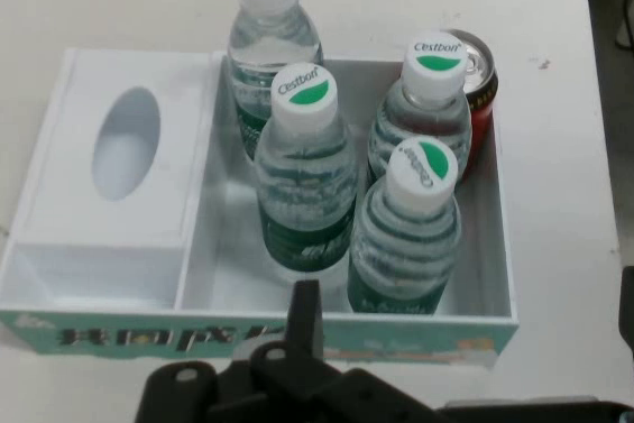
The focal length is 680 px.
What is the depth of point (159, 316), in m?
0.38
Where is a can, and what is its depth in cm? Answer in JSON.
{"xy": [481, 70], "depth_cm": 42.9}
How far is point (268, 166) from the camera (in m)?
0.36
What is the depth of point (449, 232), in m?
0.34
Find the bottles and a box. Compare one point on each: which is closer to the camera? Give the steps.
Bottles: pixel (304, 169), depth ≈ 35.1 cm
Box: pixel (113, 332), depth ≈ 40.4 cm
Comparison: 35.1 < 40.4
Answer: bottles
